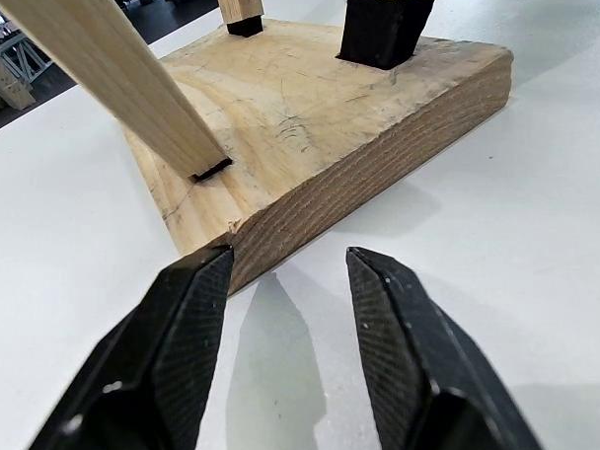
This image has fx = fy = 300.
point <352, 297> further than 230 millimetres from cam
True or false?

False

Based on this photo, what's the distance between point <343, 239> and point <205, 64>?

195 millimetres

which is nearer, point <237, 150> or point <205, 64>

Point <237, 150>

